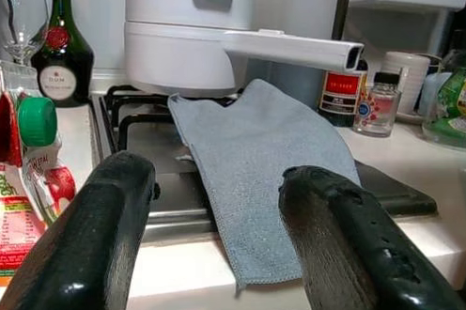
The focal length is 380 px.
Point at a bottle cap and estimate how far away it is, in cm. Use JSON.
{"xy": [38, 118], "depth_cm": 20.1}
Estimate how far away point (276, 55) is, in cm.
46.1
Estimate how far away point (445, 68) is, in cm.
57.4
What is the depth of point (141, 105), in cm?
53.8
